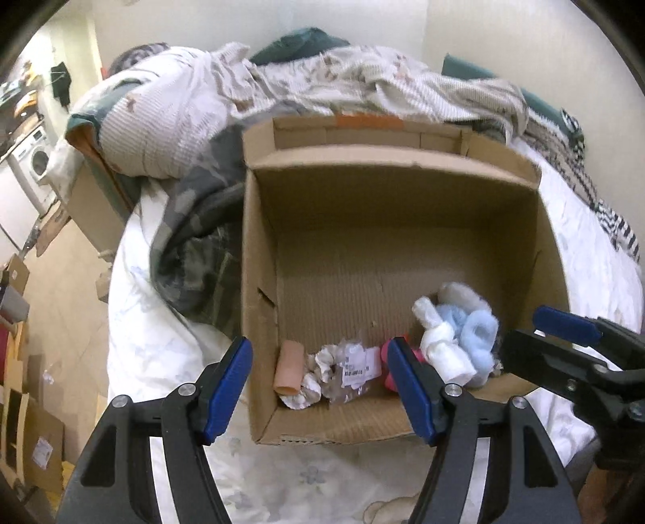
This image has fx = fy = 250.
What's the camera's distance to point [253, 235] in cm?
Roughly 16.2 cm
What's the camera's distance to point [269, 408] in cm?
Roughly 15.7 cm
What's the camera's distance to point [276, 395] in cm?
Roughly 18.7 cm
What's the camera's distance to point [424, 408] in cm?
Roughly 7.0 cm
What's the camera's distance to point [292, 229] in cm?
Roughly 25.8 cm
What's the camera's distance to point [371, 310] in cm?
Roughly 24.0 cm
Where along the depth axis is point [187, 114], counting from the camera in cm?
Roughly 30.3 cm
